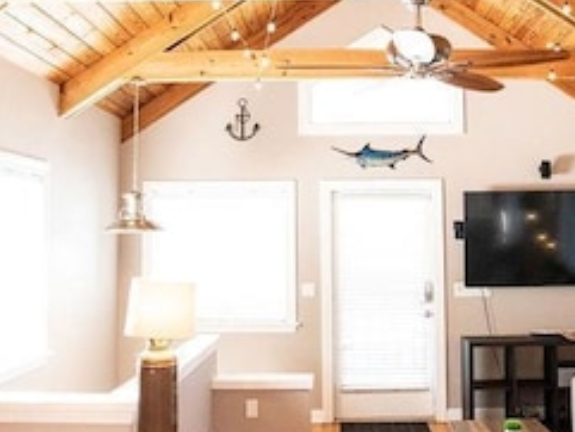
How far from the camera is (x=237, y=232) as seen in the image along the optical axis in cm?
710

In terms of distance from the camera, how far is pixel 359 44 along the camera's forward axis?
6836 millimetres

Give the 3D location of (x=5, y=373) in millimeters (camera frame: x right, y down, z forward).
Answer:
(-1640, 915, 4819)

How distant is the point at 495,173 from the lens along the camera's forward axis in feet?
22.6

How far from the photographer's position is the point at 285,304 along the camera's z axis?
7034 millimetres

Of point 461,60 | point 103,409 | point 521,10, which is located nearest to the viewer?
point 103,409

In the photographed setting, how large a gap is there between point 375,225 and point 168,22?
108 inches

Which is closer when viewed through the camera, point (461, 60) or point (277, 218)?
point (461, 60)

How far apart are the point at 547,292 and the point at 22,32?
476cm

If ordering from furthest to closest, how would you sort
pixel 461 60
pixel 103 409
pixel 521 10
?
pixel 521 10 > pixel 461 60 > pixel 103 409

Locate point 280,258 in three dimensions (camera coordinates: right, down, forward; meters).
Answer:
(-0.05, 0.37, 7.05)

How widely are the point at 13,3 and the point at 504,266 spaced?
4530mm

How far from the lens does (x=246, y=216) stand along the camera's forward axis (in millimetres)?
7099

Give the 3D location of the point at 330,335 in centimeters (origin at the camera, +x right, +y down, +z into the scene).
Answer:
(40, 105, 697)

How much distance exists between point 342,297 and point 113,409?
11.9ft

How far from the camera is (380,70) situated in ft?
18.2

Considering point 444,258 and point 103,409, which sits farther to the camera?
point 444,258

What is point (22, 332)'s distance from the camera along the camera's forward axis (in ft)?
17.0

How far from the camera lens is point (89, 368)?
6467mm

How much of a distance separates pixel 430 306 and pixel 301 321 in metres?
1.16

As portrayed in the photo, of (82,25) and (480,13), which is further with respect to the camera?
(480,13)

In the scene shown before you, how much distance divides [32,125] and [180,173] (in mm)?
2025

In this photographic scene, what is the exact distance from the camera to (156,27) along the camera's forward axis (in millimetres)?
5313
